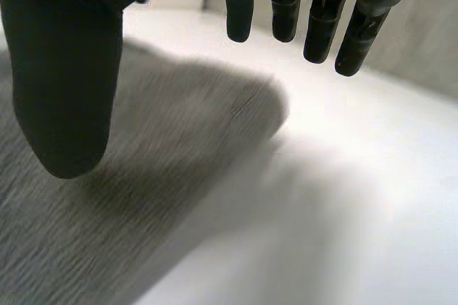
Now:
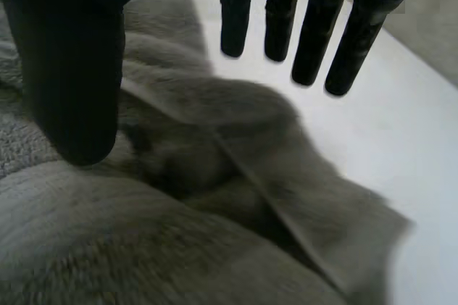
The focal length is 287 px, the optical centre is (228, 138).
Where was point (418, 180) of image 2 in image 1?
out of view
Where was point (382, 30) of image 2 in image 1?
[373, 73]
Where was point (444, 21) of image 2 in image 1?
[434, 50]
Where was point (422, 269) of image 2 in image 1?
out of view
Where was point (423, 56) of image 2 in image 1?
[426, 87]
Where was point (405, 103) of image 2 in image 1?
[448, 145]
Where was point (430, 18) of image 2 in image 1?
[417, 51]
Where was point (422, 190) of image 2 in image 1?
out of view
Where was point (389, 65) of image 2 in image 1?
[403, 106]
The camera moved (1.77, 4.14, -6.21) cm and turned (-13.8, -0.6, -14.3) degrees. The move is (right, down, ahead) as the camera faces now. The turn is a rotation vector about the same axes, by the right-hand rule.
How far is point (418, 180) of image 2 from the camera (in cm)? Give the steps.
Match in image 1: out of view, so can't triangulate
Depth by eye ~ 28.0 cm
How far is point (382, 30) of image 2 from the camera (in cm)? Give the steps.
Match in image 1: (373, 73)
Lens distortion: small
Without the rotation = (373, 73) rotated by (13.8, 0.6, 14.3) degrees = (409, 38)
Parallax in x = 409 - 382 = 27 px
Pixels from centre = 409 - 228 = 181 px
Depth = (focal length * move right - pixels from centre * move ahead) / parallax = (287 * 1.77 - 181 * (-6.21)) / 27 = (507.99 - (-1124.01)) / 27 = 1632 / 27 = 60.4 cm
